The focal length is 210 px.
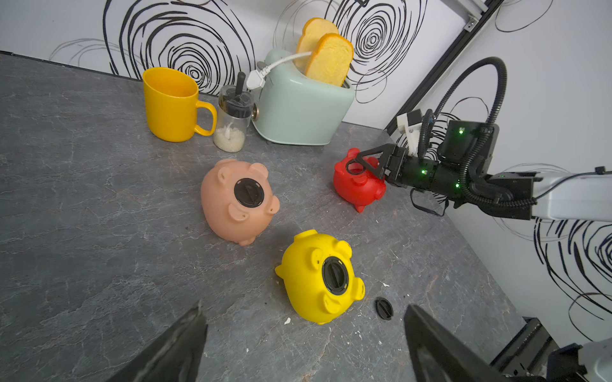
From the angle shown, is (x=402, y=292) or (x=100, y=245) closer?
(x=100, y=245)

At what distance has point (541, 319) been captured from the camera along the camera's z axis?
566mm

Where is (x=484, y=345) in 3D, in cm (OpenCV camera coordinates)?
(37.5, 29.7, 44.5)

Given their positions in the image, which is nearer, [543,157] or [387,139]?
[543,157]

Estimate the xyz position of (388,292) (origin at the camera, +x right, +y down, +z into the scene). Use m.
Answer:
(0.167, 0.184, 0.423)

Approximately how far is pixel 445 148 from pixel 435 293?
0.304m

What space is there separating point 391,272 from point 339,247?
0.744 ft

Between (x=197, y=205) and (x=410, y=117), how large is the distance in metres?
0.434

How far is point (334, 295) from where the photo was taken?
0.271m

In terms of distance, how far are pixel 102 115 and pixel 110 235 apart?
0.765 ft

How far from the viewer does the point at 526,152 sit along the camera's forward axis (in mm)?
588

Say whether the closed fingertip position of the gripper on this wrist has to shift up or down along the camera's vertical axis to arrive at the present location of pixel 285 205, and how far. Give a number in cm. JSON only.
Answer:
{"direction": "up", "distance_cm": 2.6}

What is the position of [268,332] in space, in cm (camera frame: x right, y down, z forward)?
(-5.0, 18.1, 29.7)

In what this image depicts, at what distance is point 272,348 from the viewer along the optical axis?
0.948 feet

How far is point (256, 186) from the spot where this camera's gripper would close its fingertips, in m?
0.238

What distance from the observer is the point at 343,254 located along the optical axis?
304 mm

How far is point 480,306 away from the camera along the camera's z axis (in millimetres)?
512

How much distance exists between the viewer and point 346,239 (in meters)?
0.457

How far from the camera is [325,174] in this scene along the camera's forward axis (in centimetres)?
55.7

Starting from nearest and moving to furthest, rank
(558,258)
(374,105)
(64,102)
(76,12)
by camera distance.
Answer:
1. (64,102)
2. (76,12)
3. (558,258)
4. (374,105)

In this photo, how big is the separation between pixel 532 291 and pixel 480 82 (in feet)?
1.931

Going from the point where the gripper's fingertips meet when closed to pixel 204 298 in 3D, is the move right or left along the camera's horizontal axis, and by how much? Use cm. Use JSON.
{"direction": "left", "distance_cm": 13.4}

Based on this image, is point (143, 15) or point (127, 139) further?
point (143, 15)

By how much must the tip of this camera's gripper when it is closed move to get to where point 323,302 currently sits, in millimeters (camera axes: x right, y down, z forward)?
(23, 71, 158)

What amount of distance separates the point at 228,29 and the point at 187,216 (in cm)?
42.6

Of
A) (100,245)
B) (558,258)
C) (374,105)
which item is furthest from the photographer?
(374,105)

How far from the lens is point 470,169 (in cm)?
34.9
